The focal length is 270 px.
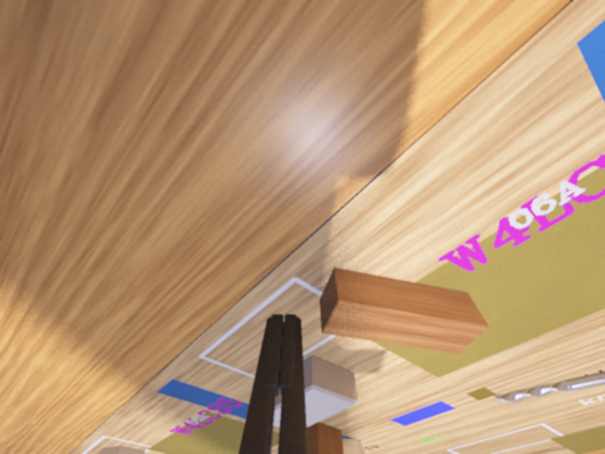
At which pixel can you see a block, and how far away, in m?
[398,312], 0.103 m

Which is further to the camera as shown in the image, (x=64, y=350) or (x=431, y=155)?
(x=64, y=350)

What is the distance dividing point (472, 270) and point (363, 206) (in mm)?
60

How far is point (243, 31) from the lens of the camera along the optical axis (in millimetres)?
68

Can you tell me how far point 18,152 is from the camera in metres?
0.086

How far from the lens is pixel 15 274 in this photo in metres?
0.119

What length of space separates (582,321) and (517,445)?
0.200 m

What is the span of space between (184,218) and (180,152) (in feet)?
0.084

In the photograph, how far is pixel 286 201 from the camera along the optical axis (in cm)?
9.7

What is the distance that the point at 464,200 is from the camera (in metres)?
0.095

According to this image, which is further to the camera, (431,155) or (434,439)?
(434,439)

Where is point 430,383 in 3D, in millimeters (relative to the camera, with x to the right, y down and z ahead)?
(84, 102, 177)

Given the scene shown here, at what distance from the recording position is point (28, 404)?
7.84 inches

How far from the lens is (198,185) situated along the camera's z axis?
0.306ft

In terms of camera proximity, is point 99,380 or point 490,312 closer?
point 490,312

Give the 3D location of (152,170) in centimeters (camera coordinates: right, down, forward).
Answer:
(-5.0, -1.9, 9.0)

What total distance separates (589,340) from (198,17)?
0.753ft

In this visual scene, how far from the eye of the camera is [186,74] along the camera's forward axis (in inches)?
2.89
